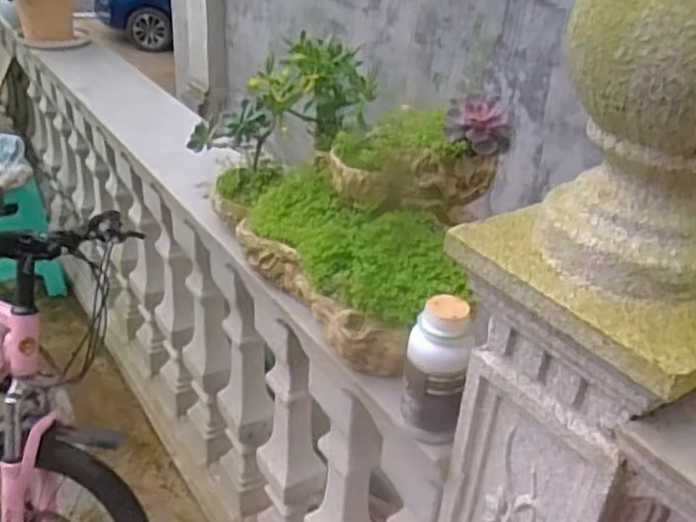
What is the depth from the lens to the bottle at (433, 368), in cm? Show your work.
Edge pixels: (453, 295), (421, 438)
Actual size across the line of sight ~ 16.6 cm
Size in the image = sqrt((453 - 421)**2 + (438 - 295)**2) = 147 px
Focal length ~ 700 px
Distance from the camera = focal length * actual size / size in the image = 700 * 16.6 / 147 = 79.0 cm
